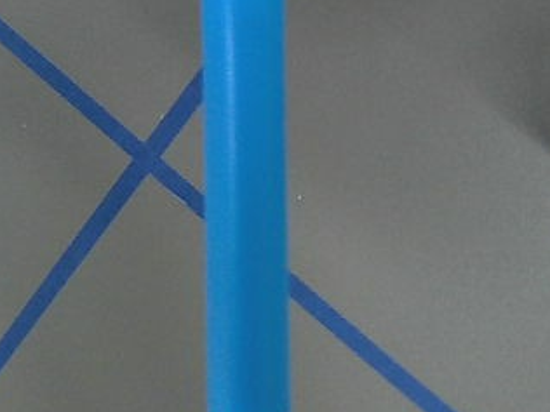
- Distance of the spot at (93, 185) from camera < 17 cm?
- no
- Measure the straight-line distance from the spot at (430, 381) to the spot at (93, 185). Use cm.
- Approximately 18.0 cm.
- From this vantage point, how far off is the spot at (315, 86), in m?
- 0.344 m from the camera.
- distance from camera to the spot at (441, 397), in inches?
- Looks like 14.7 in.
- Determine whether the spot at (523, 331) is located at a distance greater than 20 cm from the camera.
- yes
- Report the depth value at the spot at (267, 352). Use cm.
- Around 14.5 cm.
